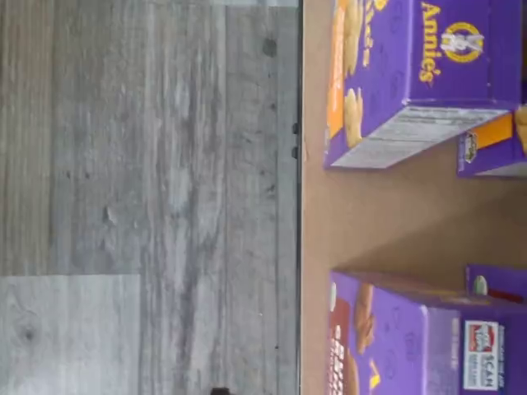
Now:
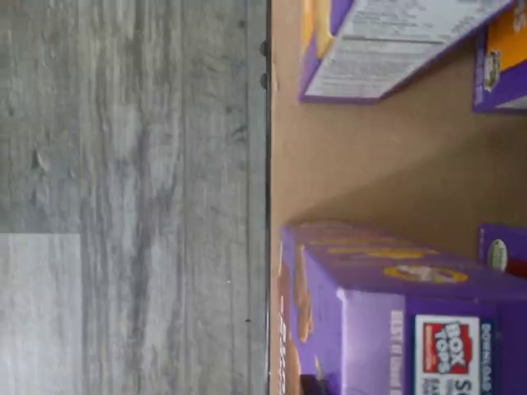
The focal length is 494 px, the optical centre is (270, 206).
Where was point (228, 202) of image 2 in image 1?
[261, 248]
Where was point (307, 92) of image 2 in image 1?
[332, 164]
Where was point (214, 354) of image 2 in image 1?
[249, 376]
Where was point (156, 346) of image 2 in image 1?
[200, 369]
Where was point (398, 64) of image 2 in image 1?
[403, 151]
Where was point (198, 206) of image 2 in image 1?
[237, 251]
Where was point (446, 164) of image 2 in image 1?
[438, 219]
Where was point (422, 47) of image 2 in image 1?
[420, 143]
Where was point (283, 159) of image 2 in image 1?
[311, 213]
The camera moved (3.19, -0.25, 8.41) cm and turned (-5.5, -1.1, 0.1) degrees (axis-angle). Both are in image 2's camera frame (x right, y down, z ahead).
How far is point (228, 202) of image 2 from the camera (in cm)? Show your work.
In image 1: (261, 248)
Lens distortion: small
With the camera's turn undone = (261, 248) rotated by (5.5, 1.1, -0.1) degrees = (271, 200)
Shift in x = 271 - 228 = 43 px
Pixels from centre = 271 - 270 = 1 px
Depth = (focal length * move right - pixels from centre * move ahead) / shift = (494 * 3.19 - 1 * 8.41) / 43 = (1575.86 - 8.41) / 43 = 1567.45 / 43 = 36.5 cm
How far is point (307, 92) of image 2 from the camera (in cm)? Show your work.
In image 1: (332, 164)
Lens distortion: small
With the camera's turn undone = (332, 164) rotated by (5.5, 1.1, -0.1) degrees = (342, 115)
Shift in x = 342 - 307 = 35 px
Pixels from centre = 342 - 270 = 72 px
Depth = (focal length * move right - pixels from centre * move ahead) / shift = (494 * 3.19 - 72 * 8.41) / 35 = (1575.86 - 605.52) / 35 = 970.34 / 35 = 27.7 cm
